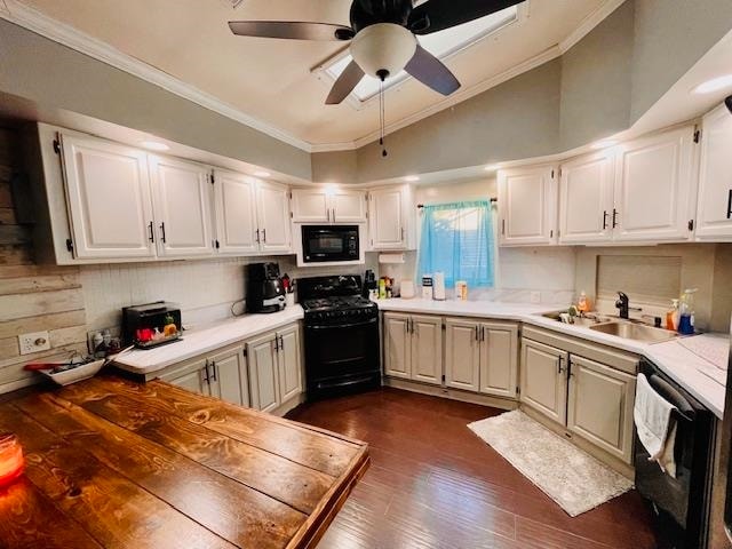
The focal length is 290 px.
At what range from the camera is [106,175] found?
5.74 feet

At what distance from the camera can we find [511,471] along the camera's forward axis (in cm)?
200

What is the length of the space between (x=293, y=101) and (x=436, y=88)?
4.16 ft

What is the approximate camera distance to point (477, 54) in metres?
2.19

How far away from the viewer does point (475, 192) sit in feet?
10.7

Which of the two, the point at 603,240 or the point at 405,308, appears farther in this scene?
the point at 405,308

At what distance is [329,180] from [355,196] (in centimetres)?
35

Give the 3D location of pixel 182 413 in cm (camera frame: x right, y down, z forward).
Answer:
(-79, 60, 126)

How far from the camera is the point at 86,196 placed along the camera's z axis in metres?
1.67

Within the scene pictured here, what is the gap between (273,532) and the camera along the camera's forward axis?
71 cm

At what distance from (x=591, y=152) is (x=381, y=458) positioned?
285cm

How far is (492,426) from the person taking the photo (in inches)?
98.8

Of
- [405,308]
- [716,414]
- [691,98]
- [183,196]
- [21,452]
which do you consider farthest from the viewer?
[405,308]

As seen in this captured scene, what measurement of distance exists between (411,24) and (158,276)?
240 cm

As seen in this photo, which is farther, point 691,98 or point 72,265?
point 72,265

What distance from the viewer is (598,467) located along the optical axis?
200 cm

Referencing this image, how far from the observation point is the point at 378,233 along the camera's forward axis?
11.4 ft

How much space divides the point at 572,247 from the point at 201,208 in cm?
333

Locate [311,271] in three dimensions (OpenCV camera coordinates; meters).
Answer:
(-0.67, -0.04, 3.60)

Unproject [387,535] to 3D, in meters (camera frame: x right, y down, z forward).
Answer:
(0.11, 1.41, 1.57)

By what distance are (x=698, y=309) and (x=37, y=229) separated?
4.12 metres

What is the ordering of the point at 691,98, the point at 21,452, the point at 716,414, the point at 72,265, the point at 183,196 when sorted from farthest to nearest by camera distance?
1. the point at 183,196
2. the point at 72,265
3. the point at 691,98
4. the point at 716,414
5. the point at 21,452

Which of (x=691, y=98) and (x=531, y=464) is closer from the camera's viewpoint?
(x=691, y=98)
